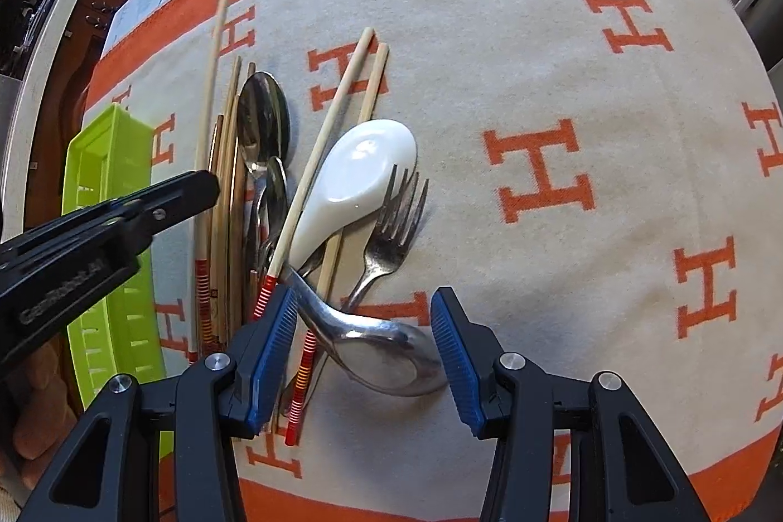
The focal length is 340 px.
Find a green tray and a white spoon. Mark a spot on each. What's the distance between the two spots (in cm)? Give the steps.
Green tray: pixel (115, 337), depth: about 18.7 cm
White spoon: pixel (347, 191), depth: about 15.8 cm
Gap in the image plane: about 19.5 cm
Depth gap = 18.7 - 15.8 = 2.9 cm
Straight-line distance = sqrt(gap in the image plane^2 + depth gap^2) = sqrt(19.5^2 + 2.9^2) = 19.7 cm
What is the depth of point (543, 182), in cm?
14.2
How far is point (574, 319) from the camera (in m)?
0.129
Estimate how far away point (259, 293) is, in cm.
18.5
